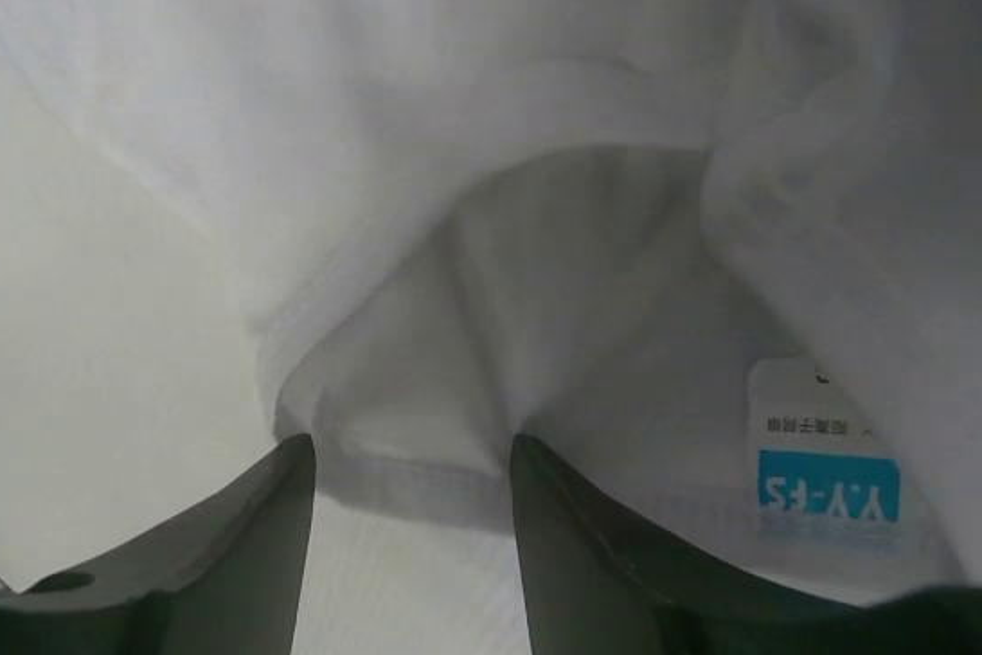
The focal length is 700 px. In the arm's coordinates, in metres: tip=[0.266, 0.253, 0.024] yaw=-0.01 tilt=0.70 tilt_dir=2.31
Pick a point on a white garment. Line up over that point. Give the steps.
White garment: pixel (517, 184)
Where the gripper would land: (449, 429)
Offset right in the image ~ 0.012 m
Offset up in the image ~ 0.056 m
Image right, in the arm's axes = (cos(yaw), sin(yaw)) = (cos(-0.01), sin(-0.01)) = (1.000, -0.010)
Image up, in the arm's axes = (-sin(yaw), cos(yaw)) = (0.010, 1.000)
Move = offset right * image right + offset up * image up = 0.012 * (1.000, -0.010) + 0.056 * (0.010, 1.000) = (0.013, 0.056) m
Target = tip + move = (0.266, 0.253) + (0.013, 0.056) = (0.279, 0.309) m
Length of the move = sqrt(0.013**2 + 0.056**2) = 0.057 m
Lined up to begin with (within 0.02 m)? 0.057 >= 0.02, so no
